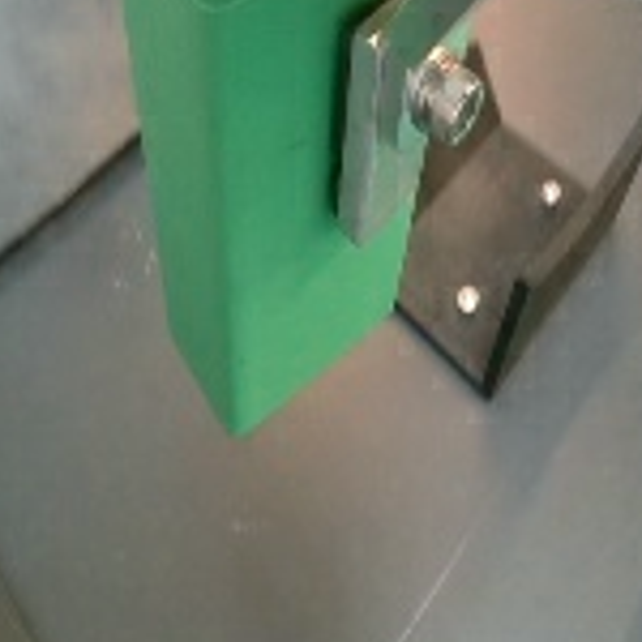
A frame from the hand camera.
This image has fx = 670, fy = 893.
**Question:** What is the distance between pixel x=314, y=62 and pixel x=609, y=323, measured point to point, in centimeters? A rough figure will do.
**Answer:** Roughly 26 centimeters

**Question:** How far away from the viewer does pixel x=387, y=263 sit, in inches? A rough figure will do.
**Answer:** Roughly 8 inches

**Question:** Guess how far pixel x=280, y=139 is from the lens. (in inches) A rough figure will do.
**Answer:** Roughly 6 inches

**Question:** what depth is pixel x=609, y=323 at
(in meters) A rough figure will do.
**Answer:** Roughly 0.35 meters

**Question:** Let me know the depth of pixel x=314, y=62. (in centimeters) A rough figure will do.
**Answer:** Roughly 14 centimeters

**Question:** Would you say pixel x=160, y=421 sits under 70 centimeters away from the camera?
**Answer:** Yes

